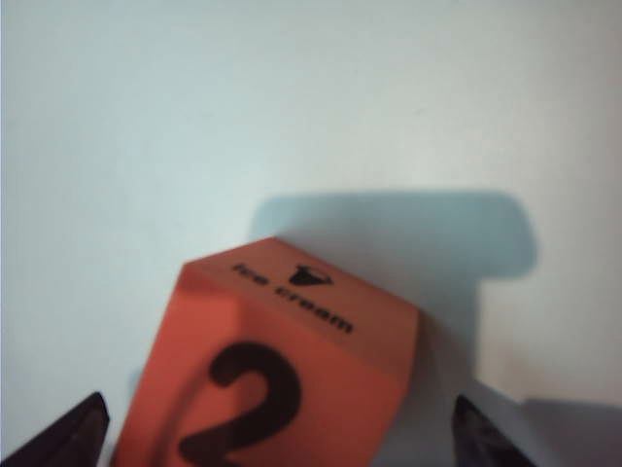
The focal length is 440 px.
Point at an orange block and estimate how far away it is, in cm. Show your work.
Pixel: (279, 364)
Edge pixels: (157, 337), (389, 424)
Span in pixels = √((389 - 157)² + (424 - 337)²) = 248 px
Actual span ≈ 4.9 cm
Distance from the camera = focal length × actual span / span in pixels = 440 × 4.9 / 248 = 8.7 cm
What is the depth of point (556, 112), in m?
0.12
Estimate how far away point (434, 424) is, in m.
0.13
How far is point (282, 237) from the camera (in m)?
0.14
